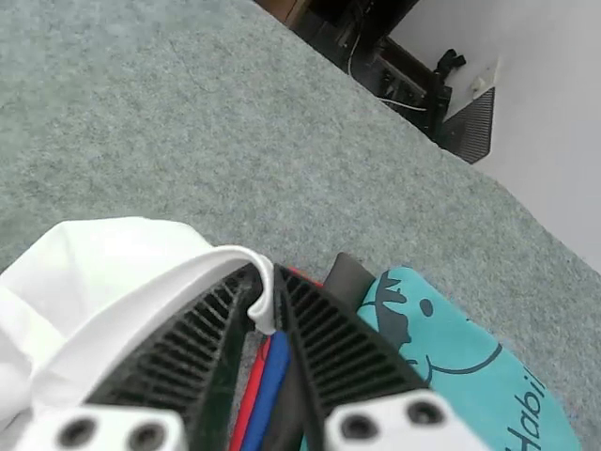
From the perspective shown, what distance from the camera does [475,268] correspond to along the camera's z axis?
0.365 meters

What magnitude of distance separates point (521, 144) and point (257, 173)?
91.6 cm

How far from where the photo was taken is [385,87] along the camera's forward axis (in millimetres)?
1622

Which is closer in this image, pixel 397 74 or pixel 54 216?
pixel 54 216

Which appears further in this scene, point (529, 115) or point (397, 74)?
point (397, 74)

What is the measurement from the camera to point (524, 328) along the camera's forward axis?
0.361 meters

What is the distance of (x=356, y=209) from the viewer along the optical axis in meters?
0.332

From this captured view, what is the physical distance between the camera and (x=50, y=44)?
27.3 cm

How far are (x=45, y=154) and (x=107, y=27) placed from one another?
111 millimetres

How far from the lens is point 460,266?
1.171 feet

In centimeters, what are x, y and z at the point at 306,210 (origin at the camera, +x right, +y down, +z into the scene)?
(0.8, -0.8, 31.0)

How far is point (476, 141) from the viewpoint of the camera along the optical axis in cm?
118.8

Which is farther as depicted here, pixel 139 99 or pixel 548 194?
pixel 548 194

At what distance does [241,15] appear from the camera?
1.192ft

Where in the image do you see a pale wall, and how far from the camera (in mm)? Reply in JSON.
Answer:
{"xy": [554, 123], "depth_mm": 945}

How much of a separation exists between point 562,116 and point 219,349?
3.489ft

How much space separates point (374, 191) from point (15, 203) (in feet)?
0.805

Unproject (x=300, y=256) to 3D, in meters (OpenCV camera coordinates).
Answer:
(0.004, 0.024, 0.292)
